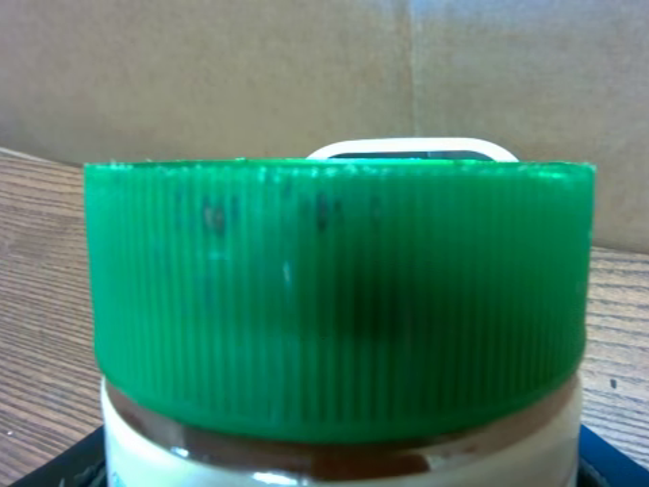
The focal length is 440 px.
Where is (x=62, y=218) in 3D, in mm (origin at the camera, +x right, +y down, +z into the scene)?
(-183, -18, 317)

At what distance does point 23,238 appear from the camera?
311 millimetres

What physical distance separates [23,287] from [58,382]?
0.269ft

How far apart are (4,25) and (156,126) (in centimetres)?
9.8

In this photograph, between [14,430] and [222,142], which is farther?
[222,142]

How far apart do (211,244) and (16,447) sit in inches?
9.07

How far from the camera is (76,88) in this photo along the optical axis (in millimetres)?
291

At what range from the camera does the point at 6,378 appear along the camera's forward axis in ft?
0.79

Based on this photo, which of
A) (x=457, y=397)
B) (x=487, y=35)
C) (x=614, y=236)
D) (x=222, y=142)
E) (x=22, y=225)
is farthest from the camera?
(x=22, y=225)

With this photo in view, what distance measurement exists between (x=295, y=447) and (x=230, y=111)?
0.23m

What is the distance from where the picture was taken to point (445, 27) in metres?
0.17

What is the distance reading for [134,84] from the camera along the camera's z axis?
0.27 m

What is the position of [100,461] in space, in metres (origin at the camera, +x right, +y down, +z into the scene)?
(-0.031, 0.030, 0.062)

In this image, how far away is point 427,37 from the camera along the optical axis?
174mm

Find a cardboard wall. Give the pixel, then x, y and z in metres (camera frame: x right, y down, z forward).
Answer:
(192, 81), at (-0.072, -0.089, 0.244)

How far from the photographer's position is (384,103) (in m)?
0.21

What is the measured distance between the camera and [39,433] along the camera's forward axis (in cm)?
21.7

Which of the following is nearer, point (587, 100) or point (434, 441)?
point (434, 441)

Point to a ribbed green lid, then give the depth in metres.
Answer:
(342, 298), 0.051 metres
